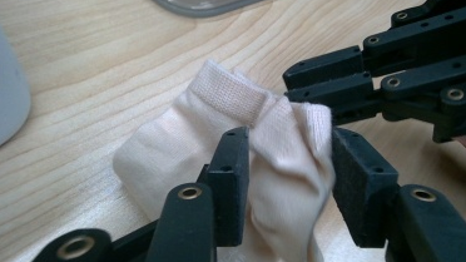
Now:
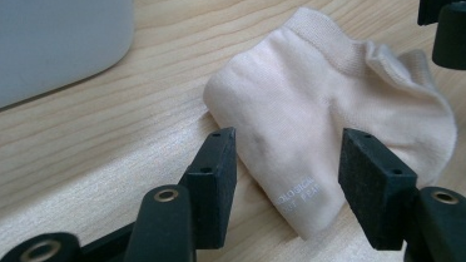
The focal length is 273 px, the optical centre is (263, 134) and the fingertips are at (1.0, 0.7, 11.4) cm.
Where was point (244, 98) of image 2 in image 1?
[154, 172]
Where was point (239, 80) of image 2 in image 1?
[148, 152]
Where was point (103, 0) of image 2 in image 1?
out of view
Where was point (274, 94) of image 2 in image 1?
[188, 163]
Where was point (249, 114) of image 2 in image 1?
[162, 188]
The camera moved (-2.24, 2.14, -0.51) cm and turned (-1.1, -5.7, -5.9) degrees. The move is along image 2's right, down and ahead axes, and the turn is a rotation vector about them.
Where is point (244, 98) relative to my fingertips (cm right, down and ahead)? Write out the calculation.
Match in image 1: (154, 172)
Lens distortion: small
Corrected for the turn = (154, 172) rotated by (1.1, 5.7, 5.9) degrees = (182, 156)
Disparity in x = 182 - 244 = -62 px
Pixels from centre = 182 - 263 = -81 px
Depth = (focal length * move right - pixels from centre * move ahead) / disparity = (273 * (-2.24) - (-81) * (-0.51)) / (-62) = (-611.52 - 41.31) / (-62) = -652.83 / (-62) = 10.5 cm
Right of the camera = (x - centre x) * depth / focal length = (244 - 263) * 10.5 / 273 = -0.7 cm
Down from the camera = (y - centre y) * depth / focal length = (98 - 134) * 10.5 / 273 = -1.4 cm
From the fingertips = (right, down, depth) - fingertips = (-0.7, -1.4, 10.5) - (1.0, 0.7, 11.4) = (-1.7, -2.1, -0.9) cm
Between the fingers? no
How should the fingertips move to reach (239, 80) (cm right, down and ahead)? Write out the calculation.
Match in image 1: (148, 152)
Lens distortion: small
Corrected for the turn = (148, 152) rotated by (1.1, 5.7, 5.9) degrees = (178, 136)
Disparity in x = 178 - 239 = -61 px
Pixels from centre = 178 - 263 = -85 px
Depth = (focal length * move right - pixels from centre * move ahead) / disparity = (273 * (-2.24) - (-85) * (-0.51)) / (-61) = (-611.52 - 43.35) / (-61) = -654.87 / (-61) = 10.7 cm
Right of the camera = (x - centre x) * depth / focal length = (239 - 263) * 10.7 / 273 = -0.9 cm
Down from the camera = (y - centre y) * depth / focal length = (80 - 134) * 10.7 / 273 = -2.1 cm
From the fingertips = (right, down, depth) - fingertips = (-0.9, -2.1, 10.7) - (1.0, 0.7, 11.4) = (-1.9, -2.8, -0.7) cm
Between the fingers? no
